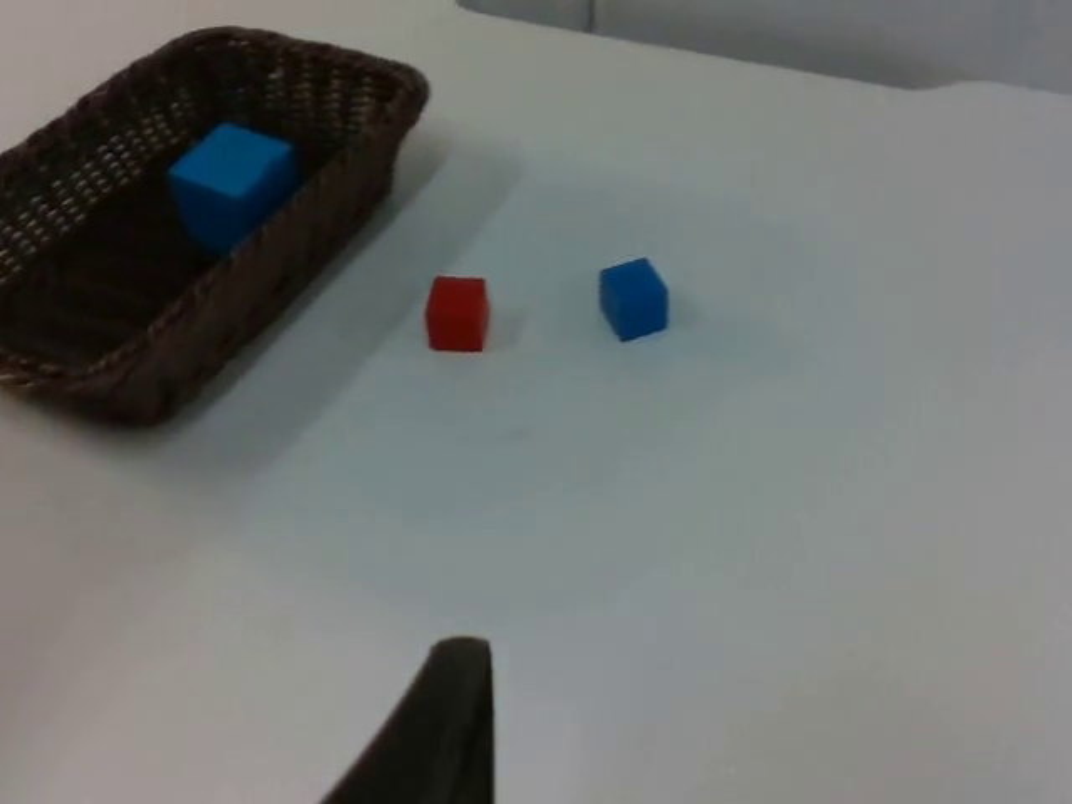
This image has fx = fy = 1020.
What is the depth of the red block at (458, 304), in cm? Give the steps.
True size ~ 3.9 cm
Edges: (458, 278), (458, 350)
Size in pixels = 350 - 278 = 72 px
Depth = focal length * true size / size in pixels = 1020 * 3.9 / 72 = 55.2 cm
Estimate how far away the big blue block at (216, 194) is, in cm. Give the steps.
True size ~ 7.2 cm
Edges: (184, 224), (277, 139)
Size in pixels = sqrt((277 - 184)**2 + (224 - 139)**2) = 126 px
Depth = focal length * true size / size in pixels = 1020 * 7.2 / 126 = 58.3 cm
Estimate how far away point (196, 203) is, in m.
0.570
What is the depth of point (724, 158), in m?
0.661
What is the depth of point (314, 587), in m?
0.460
